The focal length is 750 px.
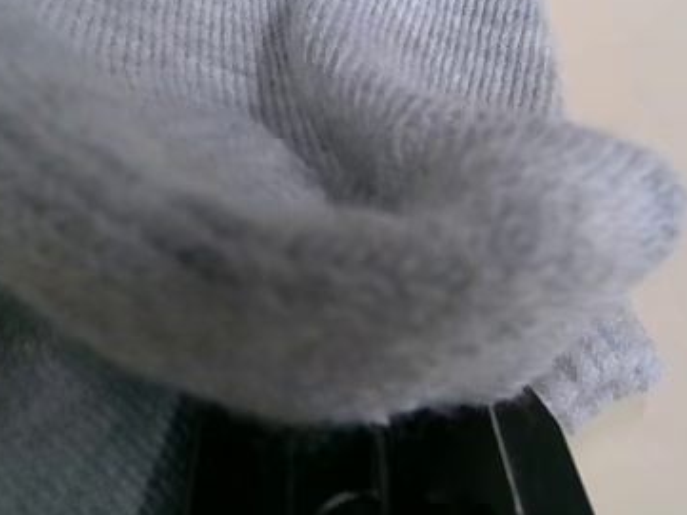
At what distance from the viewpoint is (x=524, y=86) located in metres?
0.090

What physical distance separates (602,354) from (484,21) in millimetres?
45

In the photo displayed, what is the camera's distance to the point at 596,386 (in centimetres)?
9.6

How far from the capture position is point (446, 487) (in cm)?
6.2

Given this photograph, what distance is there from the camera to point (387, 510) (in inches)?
2.49

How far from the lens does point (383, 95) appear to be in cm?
7.9

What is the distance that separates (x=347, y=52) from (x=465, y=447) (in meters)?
0.045

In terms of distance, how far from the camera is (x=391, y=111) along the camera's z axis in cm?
7.7

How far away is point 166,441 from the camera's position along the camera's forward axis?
0.072 meters

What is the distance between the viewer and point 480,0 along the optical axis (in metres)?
0.097

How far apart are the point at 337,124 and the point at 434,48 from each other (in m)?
0.020

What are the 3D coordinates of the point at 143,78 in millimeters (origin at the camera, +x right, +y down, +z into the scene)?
(-22, -19, 79)

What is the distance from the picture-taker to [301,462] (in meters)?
0.063

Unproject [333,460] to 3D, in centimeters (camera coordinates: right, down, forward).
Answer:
(-0.1, 1.7, 6.3)

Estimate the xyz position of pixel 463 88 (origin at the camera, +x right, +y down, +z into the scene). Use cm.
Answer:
(1.4, -2.0, 8.8)
